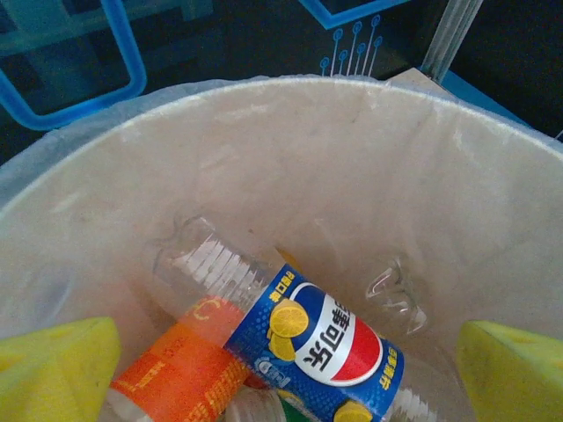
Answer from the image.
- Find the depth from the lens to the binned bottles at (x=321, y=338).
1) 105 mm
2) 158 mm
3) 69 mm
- 2
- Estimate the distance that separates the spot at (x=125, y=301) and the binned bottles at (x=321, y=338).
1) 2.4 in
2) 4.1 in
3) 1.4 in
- 2
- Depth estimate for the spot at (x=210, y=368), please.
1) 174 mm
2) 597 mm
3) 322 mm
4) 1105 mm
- 1
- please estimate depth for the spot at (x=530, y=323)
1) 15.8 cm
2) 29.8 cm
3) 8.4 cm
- 1
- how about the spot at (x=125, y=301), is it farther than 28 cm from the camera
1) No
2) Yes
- 1
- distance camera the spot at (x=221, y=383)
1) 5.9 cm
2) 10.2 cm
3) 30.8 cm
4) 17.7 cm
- 4
